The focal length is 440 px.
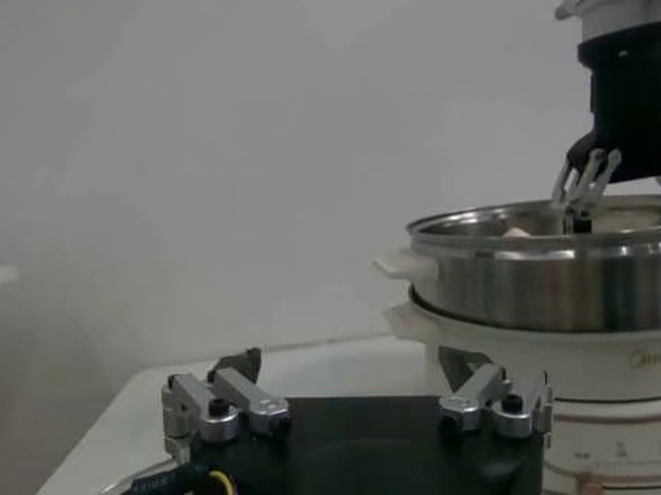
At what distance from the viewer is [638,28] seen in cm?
31.5

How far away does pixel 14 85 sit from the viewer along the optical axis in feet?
2.16

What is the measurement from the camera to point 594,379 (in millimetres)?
326

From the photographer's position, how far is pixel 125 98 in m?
0.68

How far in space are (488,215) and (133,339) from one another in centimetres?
59.5

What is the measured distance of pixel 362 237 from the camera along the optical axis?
75.2cm

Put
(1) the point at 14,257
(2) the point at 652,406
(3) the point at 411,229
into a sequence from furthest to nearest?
1. (1) the point at 14,257
2. (3) the point at 411,229
3. (2) the point at 652,406

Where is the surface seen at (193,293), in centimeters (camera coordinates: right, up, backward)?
(-23.0, -7.8, -73.9)

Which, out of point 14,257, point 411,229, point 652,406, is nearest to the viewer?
point 652,406

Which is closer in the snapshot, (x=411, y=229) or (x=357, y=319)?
(x=411, y=229)

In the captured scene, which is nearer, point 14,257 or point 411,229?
point 411,229

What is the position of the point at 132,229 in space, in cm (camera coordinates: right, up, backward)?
(-31.9, 2.9, -71.0)

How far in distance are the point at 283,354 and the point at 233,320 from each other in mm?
103

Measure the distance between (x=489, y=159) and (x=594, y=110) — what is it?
406 millimetres

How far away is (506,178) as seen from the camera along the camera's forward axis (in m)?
0.76

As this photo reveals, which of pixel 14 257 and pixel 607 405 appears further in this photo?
pixel 14 257

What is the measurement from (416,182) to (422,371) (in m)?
0.31

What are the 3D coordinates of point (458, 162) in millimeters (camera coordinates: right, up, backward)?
(215, 144, -745)

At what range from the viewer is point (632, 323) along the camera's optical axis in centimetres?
30.8

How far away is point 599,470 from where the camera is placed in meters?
0.33

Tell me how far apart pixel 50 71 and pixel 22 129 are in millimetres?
98

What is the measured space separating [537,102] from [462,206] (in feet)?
0.69

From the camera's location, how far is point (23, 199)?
0.69m
